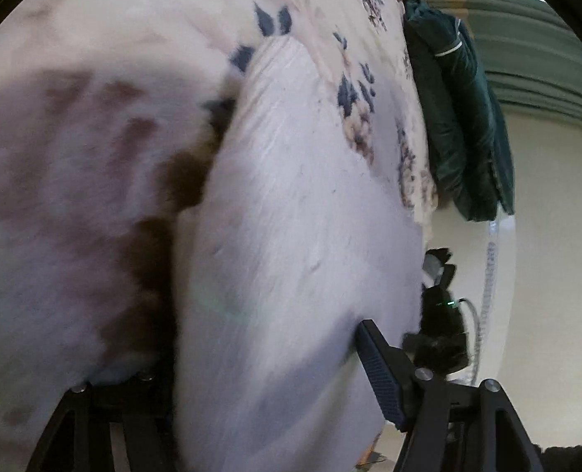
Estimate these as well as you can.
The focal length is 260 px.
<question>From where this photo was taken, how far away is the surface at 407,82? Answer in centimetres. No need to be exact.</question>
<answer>Approximately 44 cm.</answer>
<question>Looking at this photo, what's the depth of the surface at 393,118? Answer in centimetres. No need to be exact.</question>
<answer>31 cm from the camera.</answer>
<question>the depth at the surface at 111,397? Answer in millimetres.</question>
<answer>The depth is 53 mm.</answer>
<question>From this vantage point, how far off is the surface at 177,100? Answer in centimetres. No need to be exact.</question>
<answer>Close to 7 cm.</answer>
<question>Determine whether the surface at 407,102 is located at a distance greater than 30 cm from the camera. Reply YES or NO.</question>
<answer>YES</answer>
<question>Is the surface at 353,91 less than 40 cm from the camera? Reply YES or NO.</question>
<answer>YES</answer>
